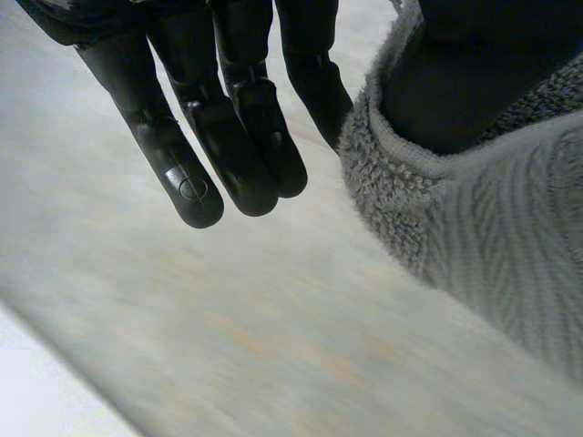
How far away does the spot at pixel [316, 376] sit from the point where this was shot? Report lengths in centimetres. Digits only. 52.4
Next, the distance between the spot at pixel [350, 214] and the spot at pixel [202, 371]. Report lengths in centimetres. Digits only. 35.0
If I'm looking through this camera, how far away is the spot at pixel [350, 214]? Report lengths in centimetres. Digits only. 56.0
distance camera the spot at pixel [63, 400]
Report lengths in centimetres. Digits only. 65.7
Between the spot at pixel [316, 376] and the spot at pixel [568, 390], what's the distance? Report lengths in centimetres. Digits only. 31.4
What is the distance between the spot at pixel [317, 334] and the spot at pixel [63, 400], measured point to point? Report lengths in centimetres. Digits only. 50.4
